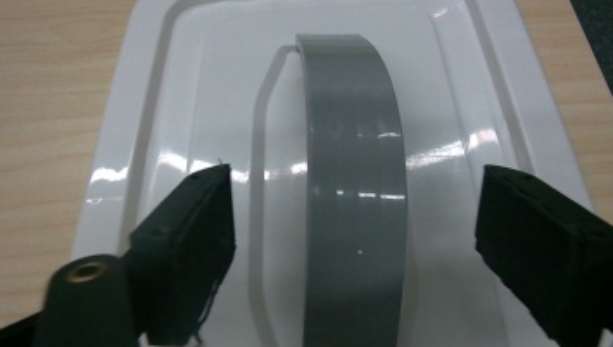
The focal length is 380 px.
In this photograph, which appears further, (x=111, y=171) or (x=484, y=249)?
(x=111, y=171)

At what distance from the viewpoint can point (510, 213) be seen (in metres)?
0.08

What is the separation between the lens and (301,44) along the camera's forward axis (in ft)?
0.41

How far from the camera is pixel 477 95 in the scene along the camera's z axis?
14.8 cm

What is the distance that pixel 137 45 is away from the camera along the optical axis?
163 millimetres

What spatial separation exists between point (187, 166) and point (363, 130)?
0.257 feet

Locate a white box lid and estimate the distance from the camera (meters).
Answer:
[171,130], 0.153 meters

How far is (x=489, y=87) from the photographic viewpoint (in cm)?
14.8

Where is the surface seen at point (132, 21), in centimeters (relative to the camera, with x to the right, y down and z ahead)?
(-7.7, -6.8, 16.7)

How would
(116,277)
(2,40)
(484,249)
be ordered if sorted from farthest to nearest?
(2,40) > (484,249) > (116,277)

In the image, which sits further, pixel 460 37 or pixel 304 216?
pixel 460 37

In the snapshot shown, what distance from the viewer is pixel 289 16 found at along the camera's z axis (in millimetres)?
168

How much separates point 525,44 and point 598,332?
12.1cm

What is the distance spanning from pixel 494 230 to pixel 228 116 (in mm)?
107

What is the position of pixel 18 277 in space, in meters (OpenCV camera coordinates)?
(-0.102, 0.037, 0.138)

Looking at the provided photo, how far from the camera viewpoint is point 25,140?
16.0 centimetres

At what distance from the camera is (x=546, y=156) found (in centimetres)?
13.0

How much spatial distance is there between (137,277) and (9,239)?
113 mm
